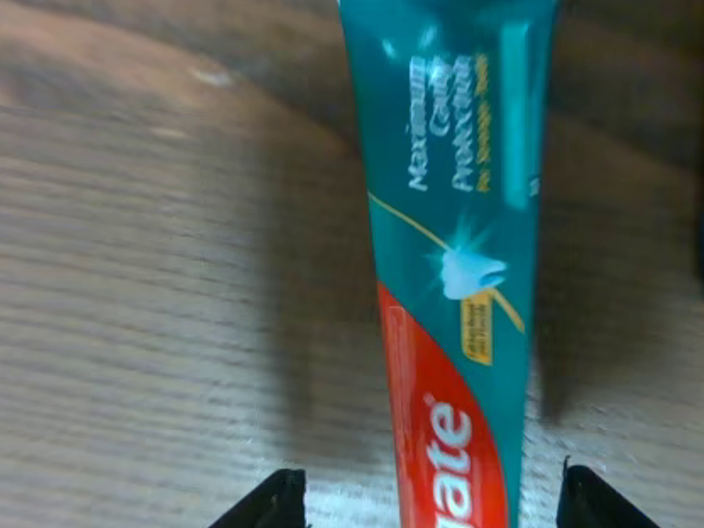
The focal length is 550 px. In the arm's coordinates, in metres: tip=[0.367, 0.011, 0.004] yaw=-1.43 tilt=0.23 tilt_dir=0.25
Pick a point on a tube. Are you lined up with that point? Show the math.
Tube: pixel (447, 53)
Going straight down, the gripper lands at: (415, 496)
Gap right in the picture ≈ 0.004 m
Gap up in the picture ≈ 0.072 m
Picture right, in the arm's axes = (cos(yaw), sin(yaw)) = (cos(-1.43), sin(-1.43)) = (0.140, -0.990)
Picture up, in the arm's axes = (-sin(yaw), cos(yaw)) = (0.990, 0.140)
Move = gap right · picture right + gap up · picture up = 0.004 · (0.140, -0.990) + 0.072 · (0.990, 0.140) = (0.072, 0.006) m
Goal = tip + move = (0.367, 0.011) + (0.072, 0.006) = (0.439, 0.017) m
Length of the move = √(0.072² + 0.006²) = 0.072 m
Lined up (within 0.02 m)? 0.072 ≥ 0.02, so no
